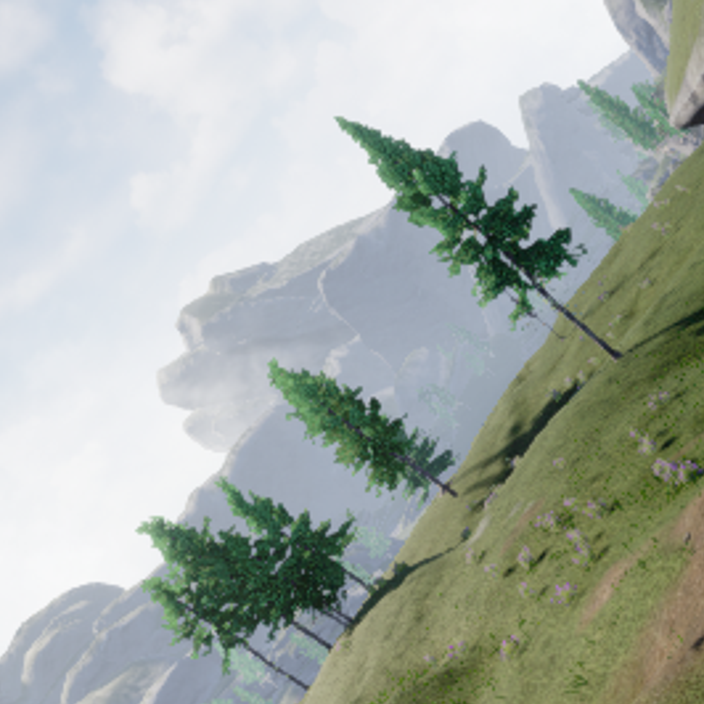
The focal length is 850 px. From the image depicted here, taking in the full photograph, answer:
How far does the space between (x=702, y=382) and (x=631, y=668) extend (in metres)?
13.2

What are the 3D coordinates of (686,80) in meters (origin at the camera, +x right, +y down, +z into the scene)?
(24.09, -19.06, 59.71)

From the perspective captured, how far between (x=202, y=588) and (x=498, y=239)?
28303mm

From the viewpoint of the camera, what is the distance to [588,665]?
1667 cm

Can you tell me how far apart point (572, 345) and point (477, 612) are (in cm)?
2601

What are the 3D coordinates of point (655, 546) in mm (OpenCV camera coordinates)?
(6037, 3884, 15950)

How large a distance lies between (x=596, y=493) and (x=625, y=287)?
24.6 metres

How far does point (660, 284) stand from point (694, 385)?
1920cm

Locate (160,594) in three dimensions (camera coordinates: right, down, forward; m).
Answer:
(-11.40, 14.98, 52.06)

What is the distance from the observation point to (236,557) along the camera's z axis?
4642 centimetres

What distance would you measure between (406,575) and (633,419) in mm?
15335

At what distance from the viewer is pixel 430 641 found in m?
30.2

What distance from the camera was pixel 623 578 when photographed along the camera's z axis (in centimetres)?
1757

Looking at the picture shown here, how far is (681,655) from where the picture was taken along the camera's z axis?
515 inches

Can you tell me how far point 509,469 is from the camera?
1789 inches

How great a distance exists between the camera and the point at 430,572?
1416 inches

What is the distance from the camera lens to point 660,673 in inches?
524

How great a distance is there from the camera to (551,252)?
34.4 metres
